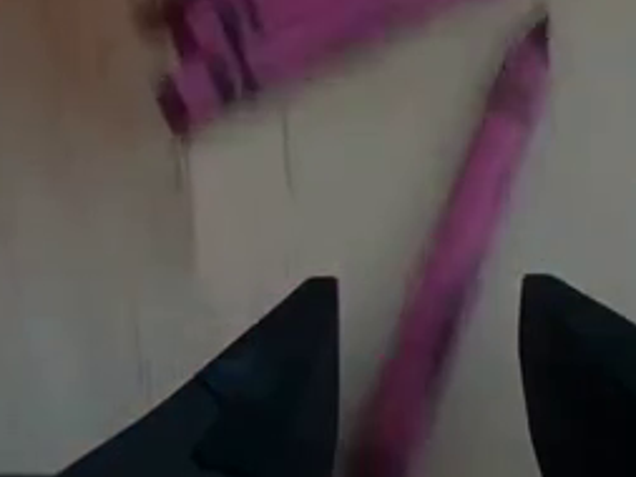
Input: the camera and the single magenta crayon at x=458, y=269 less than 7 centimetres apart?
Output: No.
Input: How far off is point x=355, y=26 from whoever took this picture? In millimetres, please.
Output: 130
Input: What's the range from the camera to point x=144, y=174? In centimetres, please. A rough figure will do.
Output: 13
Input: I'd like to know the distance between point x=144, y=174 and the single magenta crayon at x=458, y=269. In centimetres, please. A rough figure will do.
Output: 5
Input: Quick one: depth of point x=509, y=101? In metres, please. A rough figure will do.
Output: 0.13
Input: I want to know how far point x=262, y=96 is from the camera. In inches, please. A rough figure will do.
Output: 5
